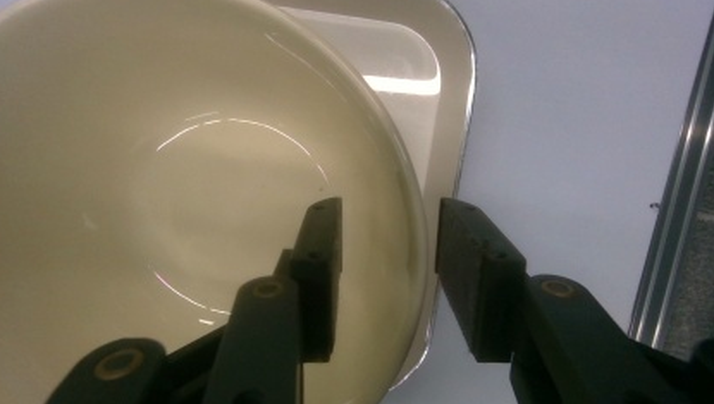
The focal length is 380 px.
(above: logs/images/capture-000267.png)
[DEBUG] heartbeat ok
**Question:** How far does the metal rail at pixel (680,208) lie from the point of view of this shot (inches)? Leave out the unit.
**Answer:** 6.0

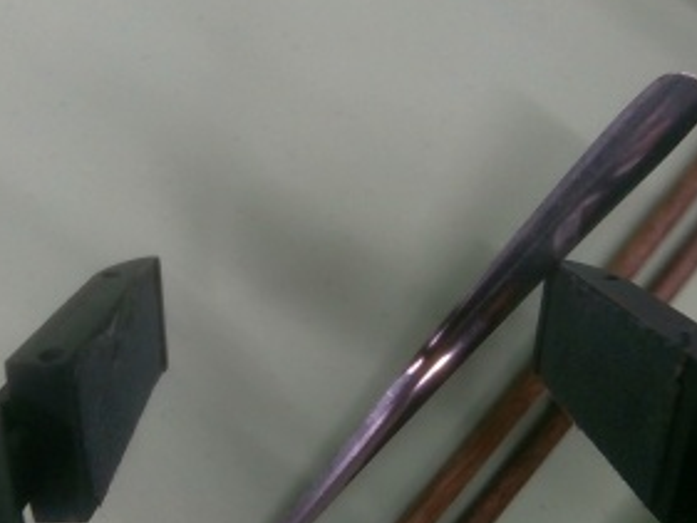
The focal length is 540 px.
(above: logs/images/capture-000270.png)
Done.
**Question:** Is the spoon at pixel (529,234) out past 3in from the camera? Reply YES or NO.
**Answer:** YES

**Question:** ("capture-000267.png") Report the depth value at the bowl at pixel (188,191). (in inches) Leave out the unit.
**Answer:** 6.3

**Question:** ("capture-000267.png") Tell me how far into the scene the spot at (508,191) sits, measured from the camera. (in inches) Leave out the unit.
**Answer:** 5.8

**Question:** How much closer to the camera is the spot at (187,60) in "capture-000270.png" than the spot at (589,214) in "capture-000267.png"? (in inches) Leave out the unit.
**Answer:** 1.5

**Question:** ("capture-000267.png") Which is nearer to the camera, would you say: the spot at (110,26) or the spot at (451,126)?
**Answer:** spot at (110,26)

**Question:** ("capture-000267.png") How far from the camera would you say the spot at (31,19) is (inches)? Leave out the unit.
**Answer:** 3.7

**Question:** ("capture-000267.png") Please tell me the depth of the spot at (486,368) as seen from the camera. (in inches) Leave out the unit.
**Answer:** 6.4

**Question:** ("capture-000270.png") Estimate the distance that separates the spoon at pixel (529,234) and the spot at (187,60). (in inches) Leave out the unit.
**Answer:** 3.1

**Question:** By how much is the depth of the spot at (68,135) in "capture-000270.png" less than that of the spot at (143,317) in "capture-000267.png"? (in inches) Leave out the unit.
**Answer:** 1.7

